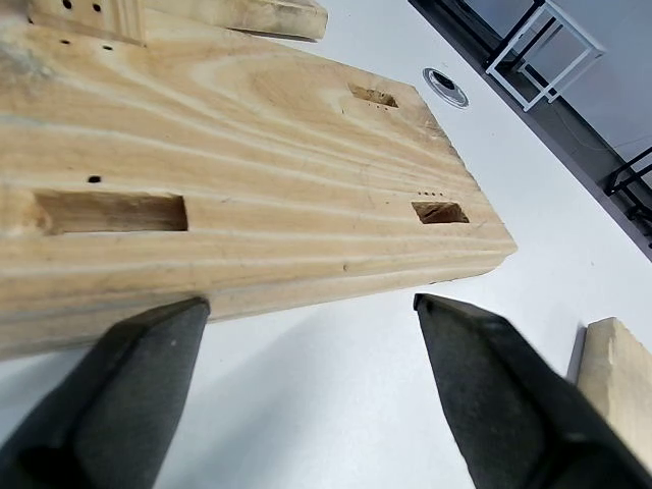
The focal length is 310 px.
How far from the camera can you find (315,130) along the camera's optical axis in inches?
5.82

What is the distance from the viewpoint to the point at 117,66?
0.366 feet

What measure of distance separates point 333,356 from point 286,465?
4.2 cm

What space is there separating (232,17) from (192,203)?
18.1cm

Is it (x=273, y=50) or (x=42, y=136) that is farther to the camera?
(x=273, y=50)

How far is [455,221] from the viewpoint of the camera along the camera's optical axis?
0.173 m

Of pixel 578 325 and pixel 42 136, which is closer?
pixel 42 136

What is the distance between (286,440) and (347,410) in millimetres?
26

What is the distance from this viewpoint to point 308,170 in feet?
0.432

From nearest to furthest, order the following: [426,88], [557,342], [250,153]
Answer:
1. [250,153]
2. [557,342]
3. [426,88]

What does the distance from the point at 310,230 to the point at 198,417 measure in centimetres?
7.3

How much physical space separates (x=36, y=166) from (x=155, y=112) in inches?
1.63

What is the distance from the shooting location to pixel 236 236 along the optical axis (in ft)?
0.330

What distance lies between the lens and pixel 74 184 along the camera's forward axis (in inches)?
3.40

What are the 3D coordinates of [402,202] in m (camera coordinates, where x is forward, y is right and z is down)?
(0.152, 0.039, -0.032)

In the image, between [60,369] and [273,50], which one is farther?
[273,50]

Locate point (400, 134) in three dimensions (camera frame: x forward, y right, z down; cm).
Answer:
(18.5, 4.6, -7.9)

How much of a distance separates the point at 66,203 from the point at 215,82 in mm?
79

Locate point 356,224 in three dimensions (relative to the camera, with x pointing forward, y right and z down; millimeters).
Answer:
(129, 14, -18)

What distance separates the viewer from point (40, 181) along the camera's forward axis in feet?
0.272

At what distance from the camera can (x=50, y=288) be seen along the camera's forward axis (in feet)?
0.249

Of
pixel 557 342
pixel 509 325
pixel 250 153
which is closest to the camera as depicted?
pixel 509 325

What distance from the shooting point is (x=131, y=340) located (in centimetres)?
6.3
